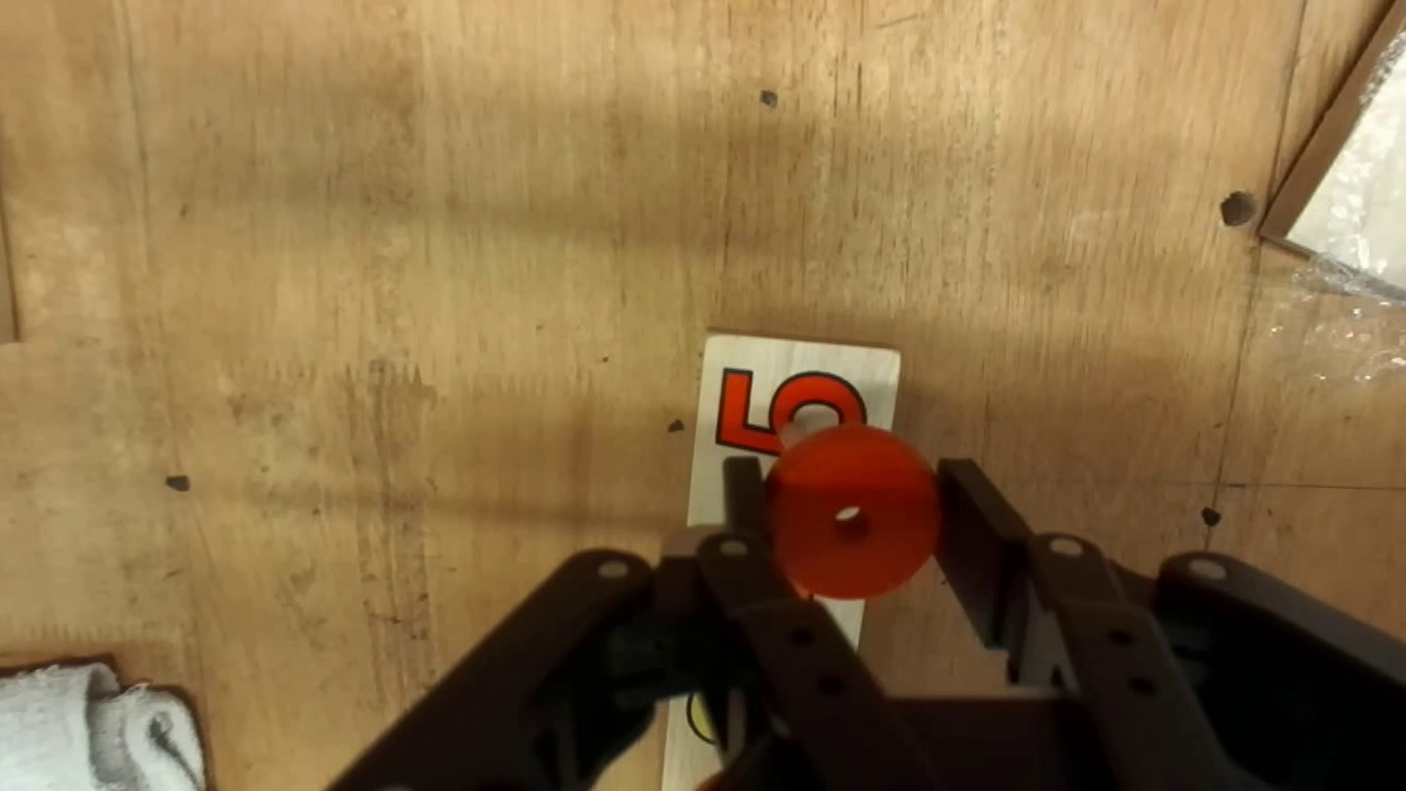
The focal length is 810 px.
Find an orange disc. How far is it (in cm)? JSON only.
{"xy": [851, 487], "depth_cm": 16.0}
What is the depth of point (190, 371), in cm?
22.4
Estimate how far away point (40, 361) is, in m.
0.222
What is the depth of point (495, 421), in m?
0.229
